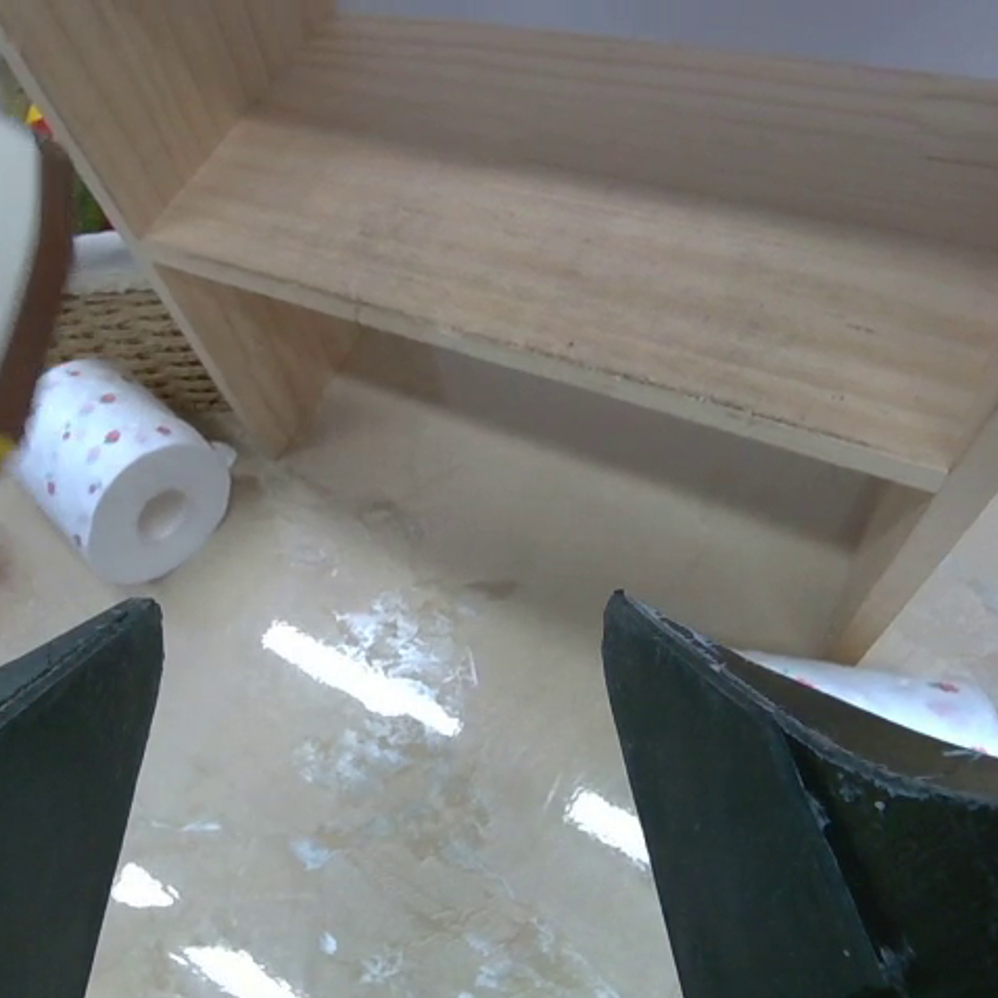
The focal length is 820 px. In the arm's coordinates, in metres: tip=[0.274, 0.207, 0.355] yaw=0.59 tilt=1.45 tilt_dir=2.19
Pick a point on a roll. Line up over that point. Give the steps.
Roll: pixel (122, 474)
Going straight down, the gripper lands at: (535, 886)
Error right in the picture ~ -0.217 m
Error up in the picture ~ 0.219 m
Picture right, in the arm's axes = (cos(yaw), sin(yaw)) = (cos(0.59), sin(0.59)) = (0.831, 0.556)
Picture up, in the arm's axes = (-sin(yaw), cos(yaw)) = (-0.556, 0.831)
Move = error right * picture right + error up * picture up = -0.217 * (0.831, 0.556) + 0.219 * (-0.556, 0.831) = (-0.302, 0.061) m
Goal = tip + move = (0.274, 0.207) + (-0.302, 0.061) = (-0.028, 0.268) m
Length of the move = sqrt((-0.302)**2 + 0.061**2) = 0.308 m
Lined up to begin with (within 0.02 m)? 0.308 >= 0.02, so no
